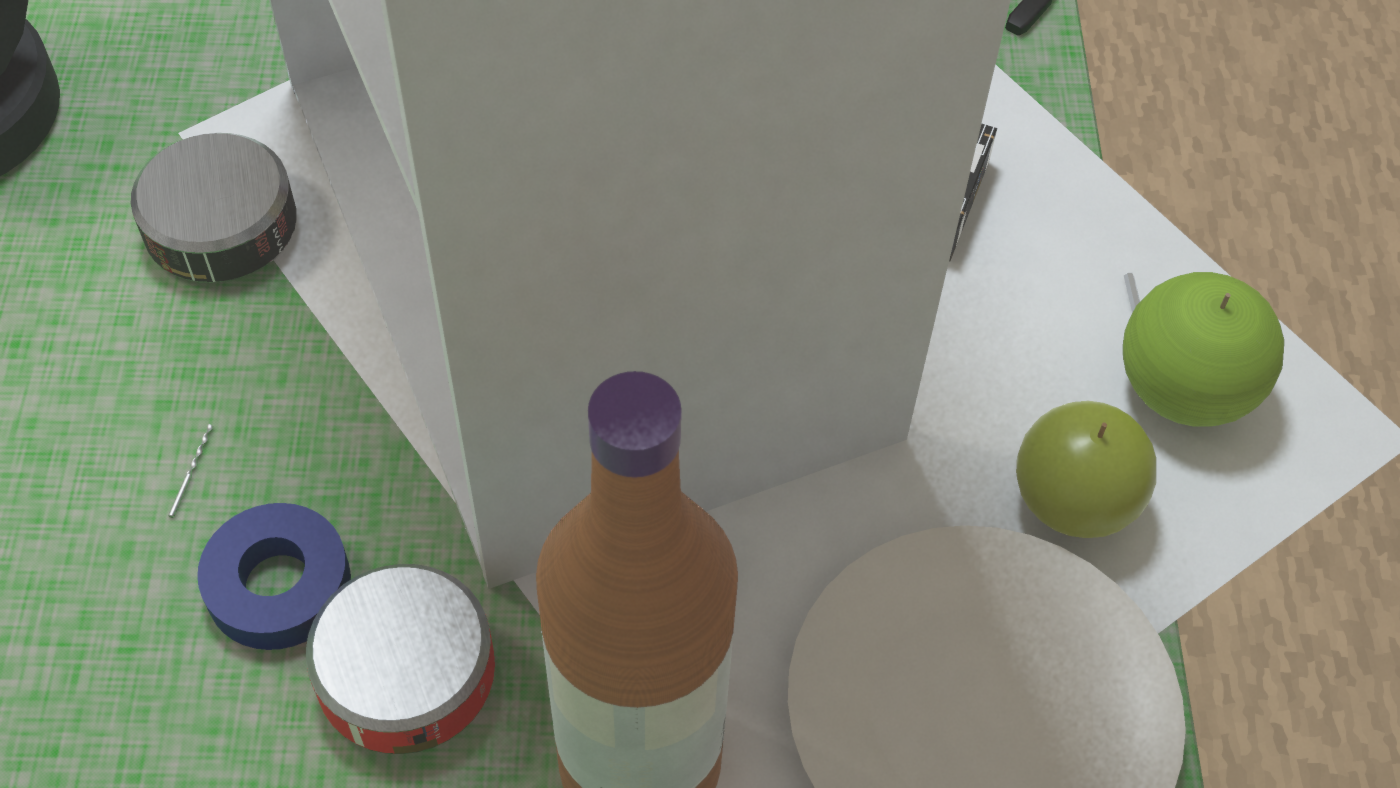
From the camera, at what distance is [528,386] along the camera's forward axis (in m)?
0.719

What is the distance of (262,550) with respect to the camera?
0.848m

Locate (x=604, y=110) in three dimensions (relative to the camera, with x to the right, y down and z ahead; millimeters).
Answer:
(-33, -99, 599)

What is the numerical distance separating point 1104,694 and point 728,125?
0.354 m

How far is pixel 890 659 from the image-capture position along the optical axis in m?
0.829

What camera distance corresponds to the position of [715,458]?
835 millimetres

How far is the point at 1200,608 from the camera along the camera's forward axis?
6.077ft

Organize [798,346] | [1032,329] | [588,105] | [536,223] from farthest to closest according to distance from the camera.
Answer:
[1032,329]
[798,346]
[536,223]
[588,105]

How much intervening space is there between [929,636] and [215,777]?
343 millimetres

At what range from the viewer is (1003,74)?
1.047 m

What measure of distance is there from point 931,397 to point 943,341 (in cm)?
3.8

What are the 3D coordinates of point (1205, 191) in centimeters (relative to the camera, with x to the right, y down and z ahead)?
(63.8, -25.6, 217.3)

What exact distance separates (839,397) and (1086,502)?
129 millimetres

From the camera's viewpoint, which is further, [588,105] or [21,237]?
[21,237]

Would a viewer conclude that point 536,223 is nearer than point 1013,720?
Yes

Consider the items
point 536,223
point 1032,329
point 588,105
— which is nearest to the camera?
point 588,105

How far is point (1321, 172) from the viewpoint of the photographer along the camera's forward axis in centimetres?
219.5

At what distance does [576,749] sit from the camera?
2.357 ft

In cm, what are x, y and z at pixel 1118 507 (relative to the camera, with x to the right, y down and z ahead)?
(20.2, 5.5, 83.0)

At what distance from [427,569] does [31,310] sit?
0.292 meters

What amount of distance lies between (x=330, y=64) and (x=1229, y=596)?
122.9cm

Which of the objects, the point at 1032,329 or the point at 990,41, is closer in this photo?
the point at 990,41

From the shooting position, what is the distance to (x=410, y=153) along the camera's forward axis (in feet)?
1.910
